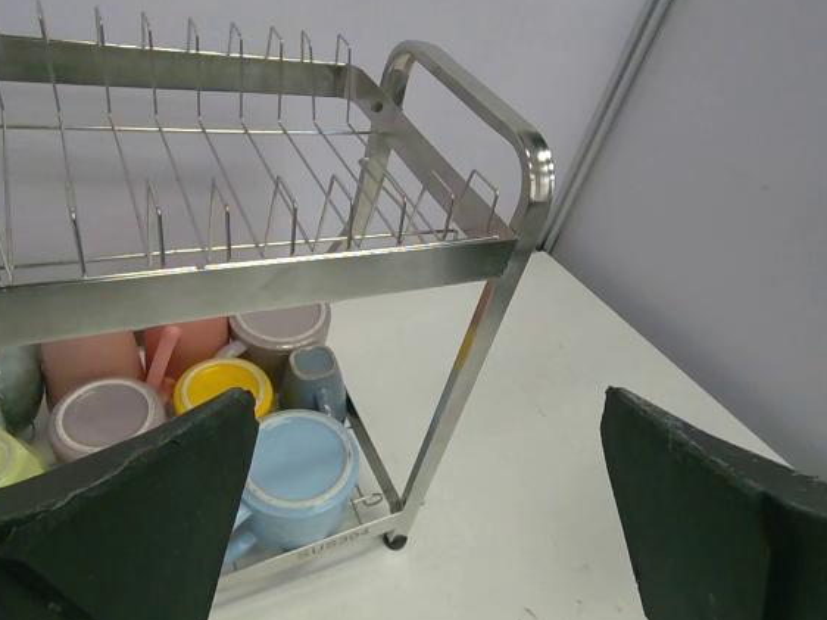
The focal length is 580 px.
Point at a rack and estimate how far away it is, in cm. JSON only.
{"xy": [245, 205], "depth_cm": 65.6}
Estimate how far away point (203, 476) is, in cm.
11.5
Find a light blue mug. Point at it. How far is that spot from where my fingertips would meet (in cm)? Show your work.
Where the fingertips would meet: pixel (430, 398), depth ≈ 14.9 cm
Light blue mug: pixel (306, 461), depth ≈ 46.9 cm
Forward = object depth − fingertip depth = 46.9 − 14.9 = 32.0 cm
Right of the fingertips ≈ -10.1 cm
Down from the fingertips ≈ 9.0 cm
Distance = √(forward² + right² + down²) = √(32.0² + (-10.1)² + 9.0²) = 34.7 cm
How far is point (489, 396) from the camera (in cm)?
75.6
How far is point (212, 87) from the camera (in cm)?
43.8
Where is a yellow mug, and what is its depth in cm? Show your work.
Pixel: (209, 377)
Opposite edges: (176, 383), (273, 390)
Span in the image = √((273 − 176)² + (390 − 383)²) = 97 px
Real span ≈ 8.1 cm
Depth = focal length × real span / span in the image = 580 × 8.1 / 97 = 48.4 cm
